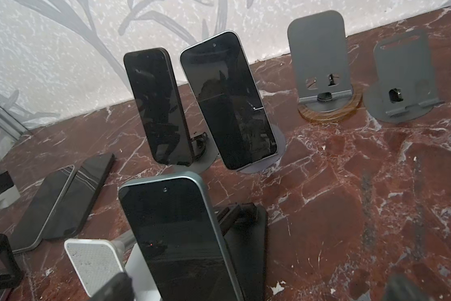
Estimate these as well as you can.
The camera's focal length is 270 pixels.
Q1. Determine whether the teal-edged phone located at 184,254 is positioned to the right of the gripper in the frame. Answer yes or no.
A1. no

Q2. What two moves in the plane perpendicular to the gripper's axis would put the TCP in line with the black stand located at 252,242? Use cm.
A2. 0.1 centimetres to the left; 14.7 centimetres down

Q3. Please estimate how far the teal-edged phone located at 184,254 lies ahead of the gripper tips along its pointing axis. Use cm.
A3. 8.7 centimetres

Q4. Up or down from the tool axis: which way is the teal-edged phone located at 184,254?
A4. down

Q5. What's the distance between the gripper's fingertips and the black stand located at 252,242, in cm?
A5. 21.1 centimetres

